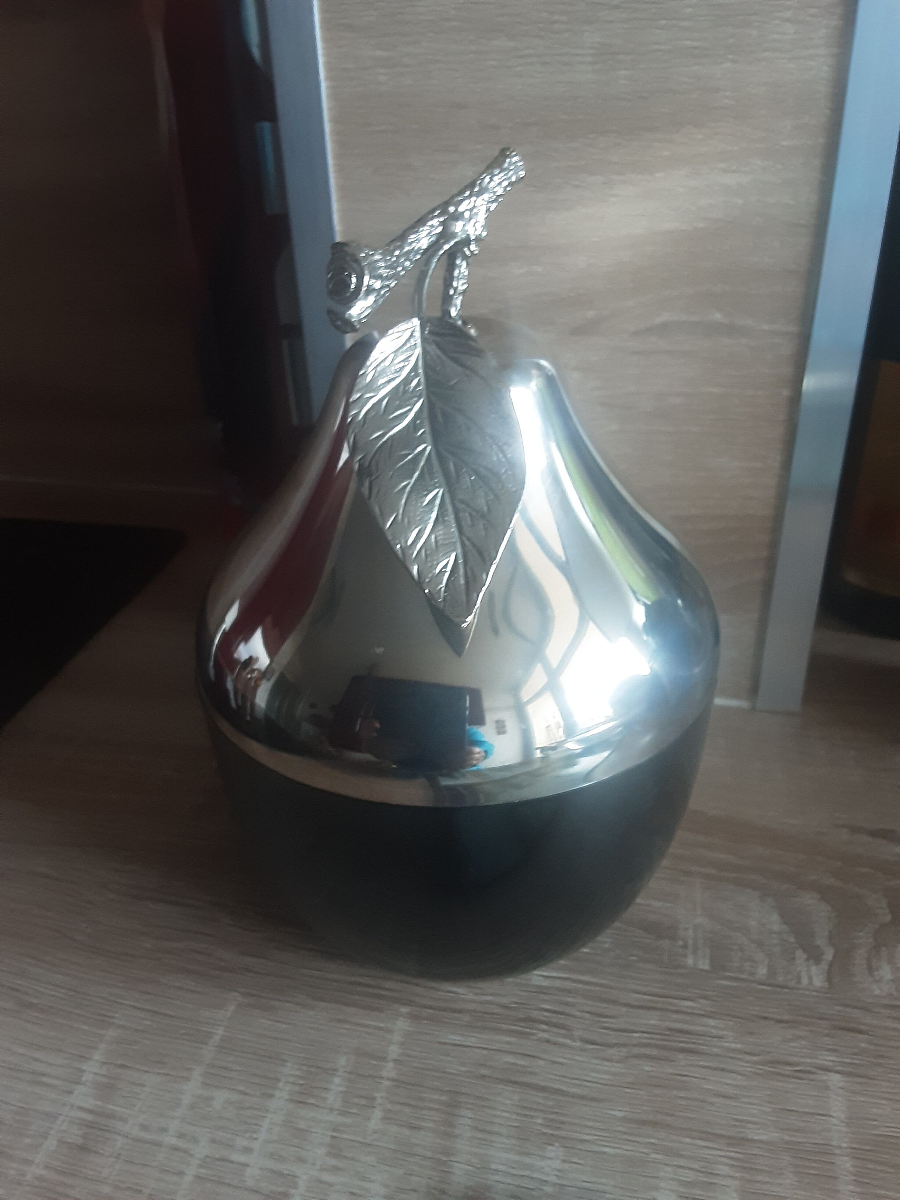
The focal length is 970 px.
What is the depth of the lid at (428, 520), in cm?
26.2
